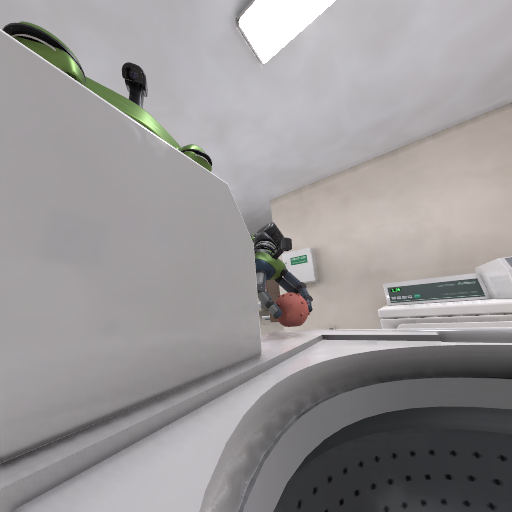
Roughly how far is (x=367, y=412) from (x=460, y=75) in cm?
203.5

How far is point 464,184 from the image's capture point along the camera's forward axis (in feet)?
5.11

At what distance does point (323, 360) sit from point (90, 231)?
9.61 inches

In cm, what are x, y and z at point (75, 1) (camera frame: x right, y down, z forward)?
(-76.5, -107.9, 86.5)

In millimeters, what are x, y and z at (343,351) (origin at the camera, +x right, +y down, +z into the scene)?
(114, 124, 265)

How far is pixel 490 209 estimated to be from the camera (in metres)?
1.46

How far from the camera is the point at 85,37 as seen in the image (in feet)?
3.20

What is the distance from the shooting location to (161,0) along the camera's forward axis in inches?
34.68

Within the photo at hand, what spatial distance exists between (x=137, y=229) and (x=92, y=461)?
4.82 inches

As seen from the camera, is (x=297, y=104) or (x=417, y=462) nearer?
(x=417, y=462)

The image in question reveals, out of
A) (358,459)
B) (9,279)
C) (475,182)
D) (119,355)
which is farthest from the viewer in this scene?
(475,182)

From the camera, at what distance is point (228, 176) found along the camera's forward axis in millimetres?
2059

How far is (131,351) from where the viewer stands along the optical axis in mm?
125

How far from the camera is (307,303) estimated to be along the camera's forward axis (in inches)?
15.70

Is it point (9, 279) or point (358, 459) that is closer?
point (9, 279)

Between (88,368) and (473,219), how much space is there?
7.233 ft

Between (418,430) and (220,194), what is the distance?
0.39 metres

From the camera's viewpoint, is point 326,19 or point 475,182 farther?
point 475,182

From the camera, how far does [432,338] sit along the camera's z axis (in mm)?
285

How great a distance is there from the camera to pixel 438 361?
253 millimetres

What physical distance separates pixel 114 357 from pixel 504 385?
0.39m

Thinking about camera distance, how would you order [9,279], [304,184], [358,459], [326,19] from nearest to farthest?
[9,279], [358,459], [326,19], [304,184]

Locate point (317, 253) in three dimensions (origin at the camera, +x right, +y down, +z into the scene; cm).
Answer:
(63.5, -2.6, 210.7)
